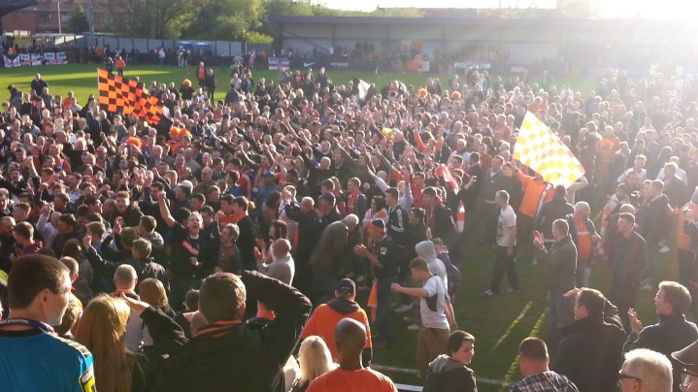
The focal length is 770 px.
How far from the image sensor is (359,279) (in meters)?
11.6

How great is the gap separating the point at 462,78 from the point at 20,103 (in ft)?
68.0

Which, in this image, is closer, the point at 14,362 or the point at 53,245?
the point at 14,362

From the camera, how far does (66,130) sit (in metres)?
17.6

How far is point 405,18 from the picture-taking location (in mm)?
48878

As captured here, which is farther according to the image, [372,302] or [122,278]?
[372,302]

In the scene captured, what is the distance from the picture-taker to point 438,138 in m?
16.8

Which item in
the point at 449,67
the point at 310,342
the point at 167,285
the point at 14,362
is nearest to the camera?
the point at 14,362

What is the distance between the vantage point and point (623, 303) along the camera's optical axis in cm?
886

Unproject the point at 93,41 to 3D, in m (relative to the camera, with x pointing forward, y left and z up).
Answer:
(54.96, 18.06, 10.99)

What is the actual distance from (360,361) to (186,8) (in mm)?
71511

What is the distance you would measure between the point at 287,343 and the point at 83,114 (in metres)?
17.3

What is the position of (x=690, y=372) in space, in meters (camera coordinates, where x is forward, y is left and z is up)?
(2.08, -0.94, -0.49)

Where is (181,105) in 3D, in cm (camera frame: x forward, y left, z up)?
(2264, 491, 266)

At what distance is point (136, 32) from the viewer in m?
71.8

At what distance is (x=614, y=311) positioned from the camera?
249 inches

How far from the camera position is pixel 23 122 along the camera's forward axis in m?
18.5

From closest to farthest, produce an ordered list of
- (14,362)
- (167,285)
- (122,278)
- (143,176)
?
(14,362)
(122,278)
(167,285)
(143,176)

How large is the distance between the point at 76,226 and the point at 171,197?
220 cm

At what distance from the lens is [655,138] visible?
52.4 ft

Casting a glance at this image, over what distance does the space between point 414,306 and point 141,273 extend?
13.5ft

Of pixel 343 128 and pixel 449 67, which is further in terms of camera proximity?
pixel 449 67

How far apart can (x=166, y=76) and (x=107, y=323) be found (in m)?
42.2
